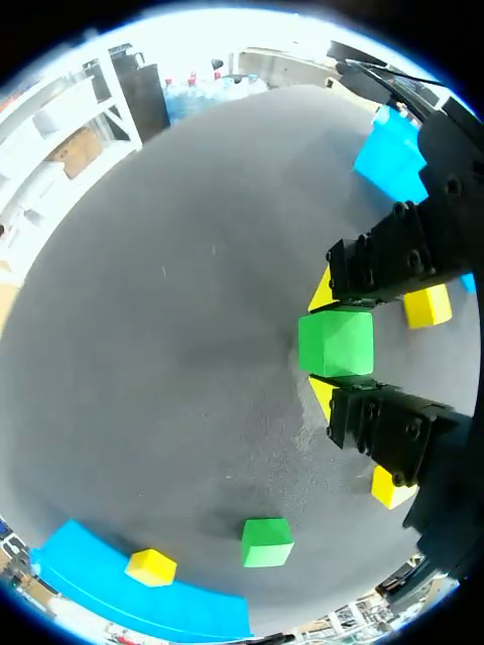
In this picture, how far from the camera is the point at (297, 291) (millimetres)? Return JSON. {"value_mm": 122}
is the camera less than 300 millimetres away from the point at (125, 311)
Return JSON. {"value": true}
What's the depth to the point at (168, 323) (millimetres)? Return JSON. {"value_mm": 117}
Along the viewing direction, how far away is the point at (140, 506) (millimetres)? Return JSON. {"value_mm": 107}
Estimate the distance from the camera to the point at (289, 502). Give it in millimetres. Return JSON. {"value_mm": 112}
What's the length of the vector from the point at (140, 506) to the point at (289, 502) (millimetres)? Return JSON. {"value_mm": 108}
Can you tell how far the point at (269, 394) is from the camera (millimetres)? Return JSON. {"value_mm": 117}
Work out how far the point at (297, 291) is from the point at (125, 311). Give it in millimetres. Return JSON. {"value_mm": 104}
